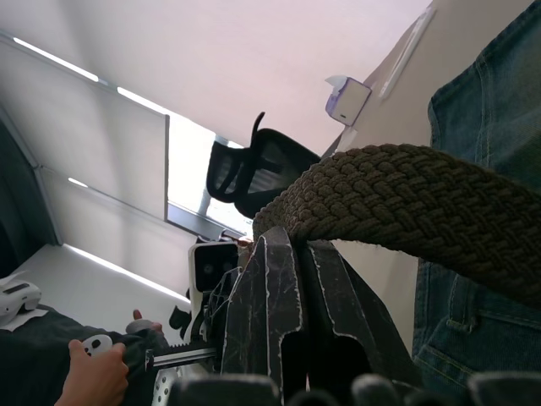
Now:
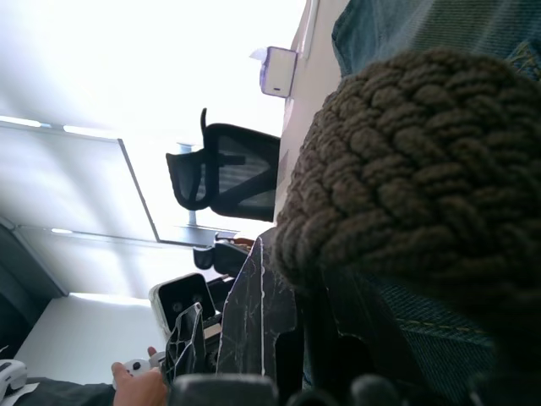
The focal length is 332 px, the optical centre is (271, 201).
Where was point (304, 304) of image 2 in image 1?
on the gripper
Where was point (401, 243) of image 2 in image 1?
on the gripper
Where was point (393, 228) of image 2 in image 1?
on the gripper
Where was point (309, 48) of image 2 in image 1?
[390, 91]
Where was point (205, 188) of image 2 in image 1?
[235, 185]
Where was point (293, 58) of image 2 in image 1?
[367, 94]
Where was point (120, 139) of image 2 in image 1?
[168, 116]
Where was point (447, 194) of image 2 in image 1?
on the gripper
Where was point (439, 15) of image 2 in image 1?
out of view
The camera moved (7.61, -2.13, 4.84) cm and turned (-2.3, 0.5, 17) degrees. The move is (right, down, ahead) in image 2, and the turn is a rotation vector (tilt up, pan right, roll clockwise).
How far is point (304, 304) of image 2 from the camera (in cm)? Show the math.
Match in image 1: it moves with the camera, so can't triangulate
Estimated depth ≈ 7.1 cm
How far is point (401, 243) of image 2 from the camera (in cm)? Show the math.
Match in image 1: it moves with the camera, so can't triangulate
Estimated depth ≈ 5.8 cm
